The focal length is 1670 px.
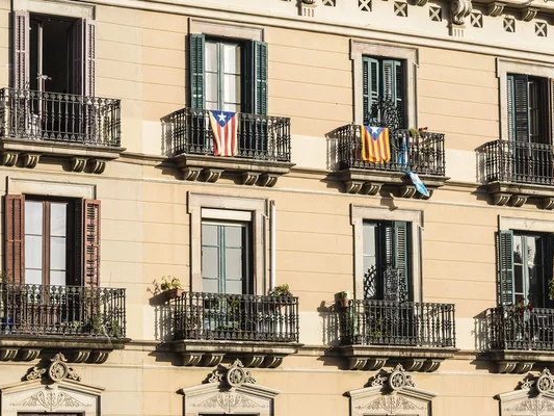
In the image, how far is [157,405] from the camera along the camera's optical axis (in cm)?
3183

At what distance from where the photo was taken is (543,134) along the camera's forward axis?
3742cm

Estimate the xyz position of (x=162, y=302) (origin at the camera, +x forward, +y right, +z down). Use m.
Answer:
(32.11, -2.20, 1.81)

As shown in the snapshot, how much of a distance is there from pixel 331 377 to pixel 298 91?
589cm

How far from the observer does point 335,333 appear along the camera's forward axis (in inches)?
1334

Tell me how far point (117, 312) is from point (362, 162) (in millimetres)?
6410

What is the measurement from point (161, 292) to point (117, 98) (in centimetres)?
384

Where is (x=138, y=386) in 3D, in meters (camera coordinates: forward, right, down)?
(31.65, -2.62, 3.38)

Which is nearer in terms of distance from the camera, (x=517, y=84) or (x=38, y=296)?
(x=38, y=296)

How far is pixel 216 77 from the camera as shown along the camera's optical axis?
33.7m

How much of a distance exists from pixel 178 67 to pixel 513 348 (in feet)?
30.6

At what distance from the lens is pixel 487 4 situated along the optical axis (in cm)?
3691

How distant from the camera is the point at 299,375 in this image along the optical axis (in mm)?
33348

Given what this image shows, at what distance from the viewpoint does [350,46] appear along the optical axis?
35.1 metres

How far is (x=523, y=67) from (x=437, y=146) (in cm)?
330

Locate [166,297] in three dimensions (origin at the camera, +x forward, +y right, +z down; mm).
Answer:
(32078, -2115, 1726)

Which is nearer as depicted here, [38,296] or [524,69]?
[38,296]

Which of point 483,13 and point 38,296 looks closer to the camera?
point 38,296

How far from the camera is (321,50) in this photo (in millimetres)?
34790

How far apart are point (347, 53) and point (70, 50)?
616cm

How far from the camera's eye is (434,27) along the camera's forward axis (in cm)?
3628
